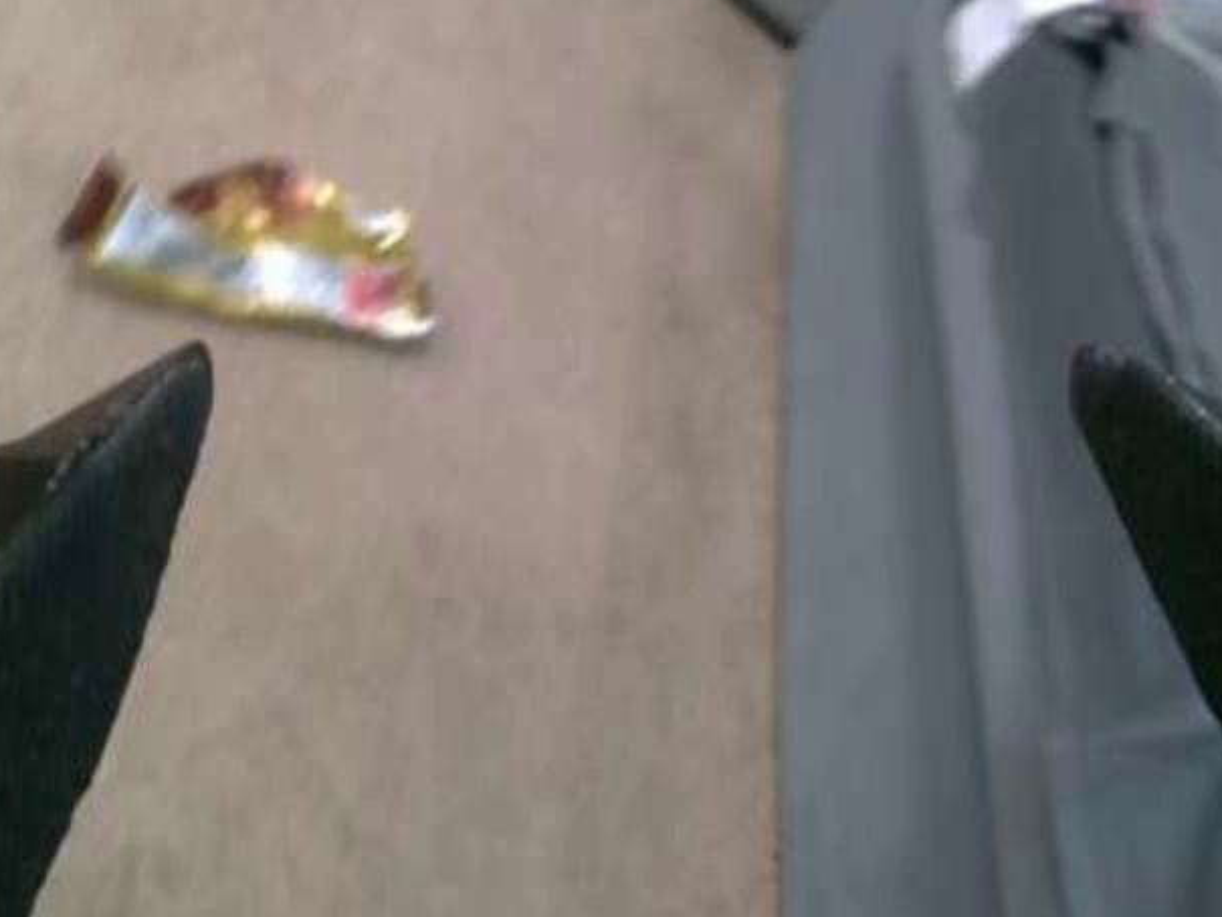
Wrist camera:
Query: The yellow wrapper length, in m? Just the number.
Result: 0.210
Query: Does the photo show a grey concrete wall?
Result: nope
